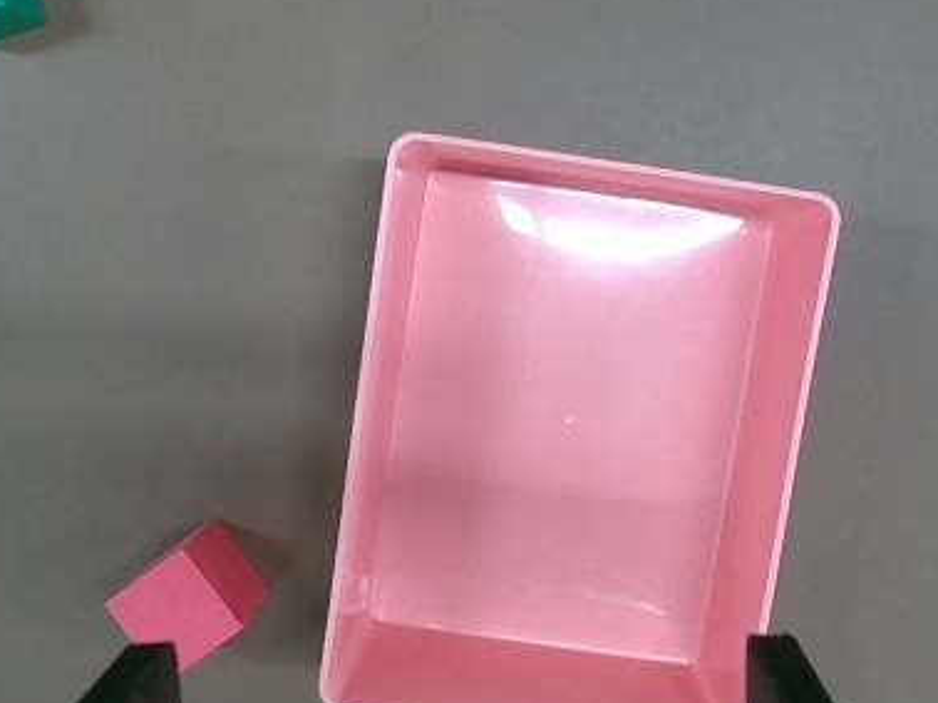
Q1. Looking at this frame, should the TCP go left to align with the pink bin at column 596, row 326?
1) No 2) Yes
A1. 1) No

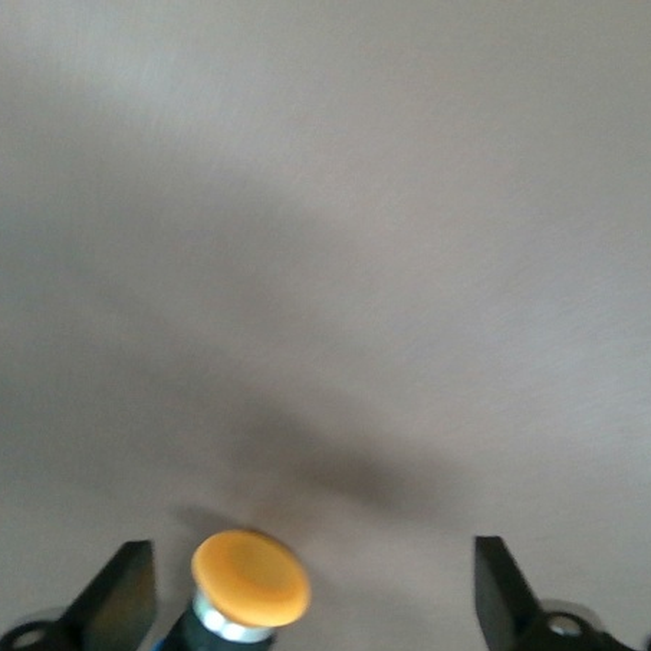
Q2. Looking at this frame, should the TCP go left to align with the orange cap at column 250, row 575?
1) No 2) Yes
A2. 2) Yes

